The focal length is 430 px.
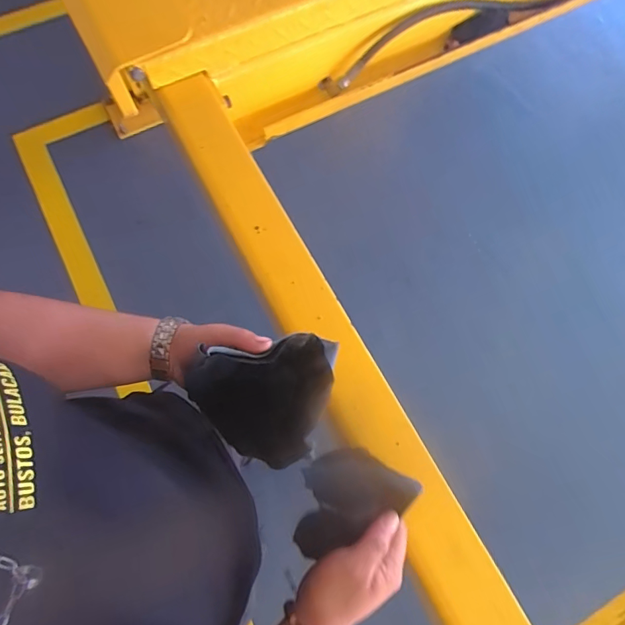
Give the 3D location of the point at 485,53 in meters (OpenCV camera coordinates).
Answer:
(0.667, -0.998, 1.637)

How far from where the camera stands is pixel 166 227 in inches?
79.74

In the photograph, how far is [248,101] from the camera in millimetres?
744

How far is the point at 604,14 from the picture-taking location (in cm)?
167.1

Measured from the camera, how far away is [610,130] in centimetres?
183.6

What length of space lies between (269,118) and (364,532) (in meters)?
0.713

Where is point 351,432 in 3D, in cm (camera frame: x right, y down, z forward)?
(4.6, 14.3, 50.6)

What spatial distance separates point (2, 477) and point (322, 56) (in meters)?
0.754

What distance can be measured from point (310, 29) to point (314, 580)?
0.751 metres

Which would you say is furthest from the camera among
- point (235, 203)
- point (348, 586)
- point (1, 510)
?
point (235, 203)

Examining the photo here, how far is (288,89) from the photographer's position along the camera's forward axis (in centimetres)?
76.5

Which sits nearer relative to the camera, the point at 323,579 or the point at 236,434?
the point at 323,579

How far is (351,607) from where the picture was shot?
0.364 m

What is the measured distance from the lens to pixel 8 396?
24.8cm

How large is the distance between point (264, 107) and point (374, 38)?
0.226 metres

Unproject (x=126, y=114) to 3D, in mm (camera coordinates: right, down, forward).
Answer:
(-823, -875, 1883)

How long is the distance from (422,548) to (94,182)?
2.015m

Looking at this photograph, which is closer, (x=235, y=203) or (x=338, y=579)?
(x=338, y=579)

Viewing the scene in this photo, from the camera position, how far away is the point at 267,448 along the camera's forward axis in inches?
16.85

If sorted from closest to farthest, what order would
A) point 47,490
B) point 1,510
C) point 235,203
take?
1. point 1,510
2. point 47,490
3. point 235,203

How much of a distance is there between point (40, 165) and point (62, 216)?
0.239m

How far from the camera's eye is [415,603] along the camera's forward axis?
4.744 feet

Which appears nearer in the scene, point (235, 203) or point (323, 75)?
point (235, 203)
